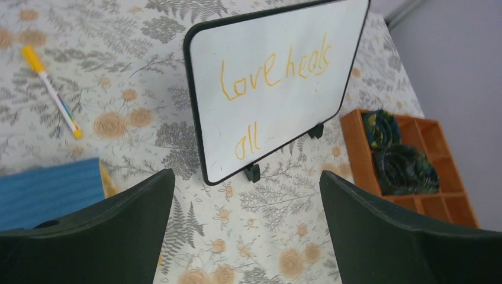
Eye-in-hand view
Estimate how far the yellow cap at 28,51 sits to the left or right of the gripper tips. (in inches) Reply in plain English.
With respect to the gripper tips, the lateral displacement of the yellow cap at 28,51 is 11.4 inches to the left.
How far forward along the tool axis does the yellow cap at 28,51 sit relative to the gripper's fingertips? (in inches) Reply in plain English.
The gripper's remaining advance to be level with the yellow cap at 28,51 is 8.7 inches.
